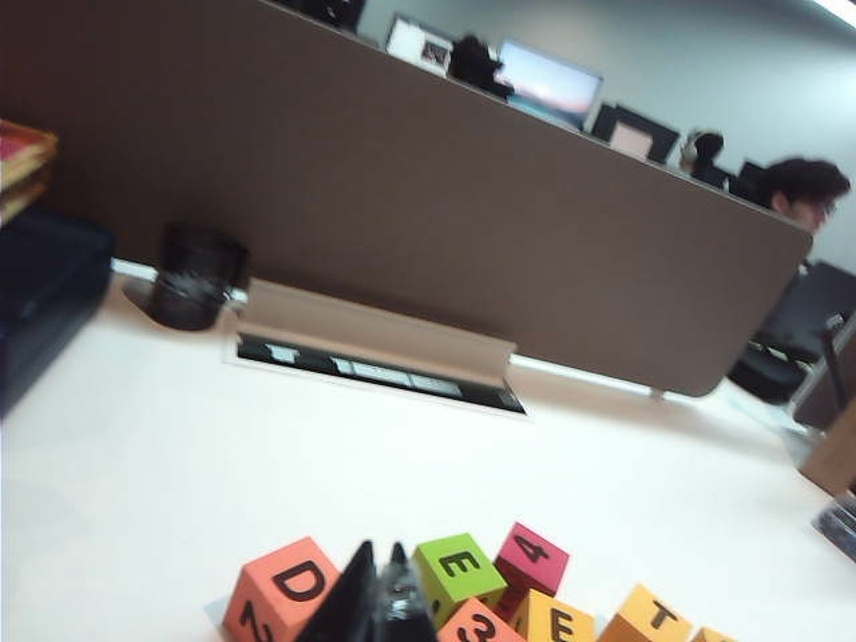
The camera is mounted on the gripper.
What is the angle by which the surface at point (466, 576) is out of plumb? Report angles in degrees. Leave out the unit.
90
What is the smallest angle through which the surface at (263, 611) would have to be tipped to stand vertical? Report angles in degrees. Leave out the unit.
1
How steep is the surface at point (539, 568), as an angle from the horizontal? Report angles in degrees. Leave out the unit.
3
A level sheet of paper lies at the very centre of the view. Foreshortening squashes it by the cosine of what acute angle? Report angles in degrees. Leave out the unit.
68
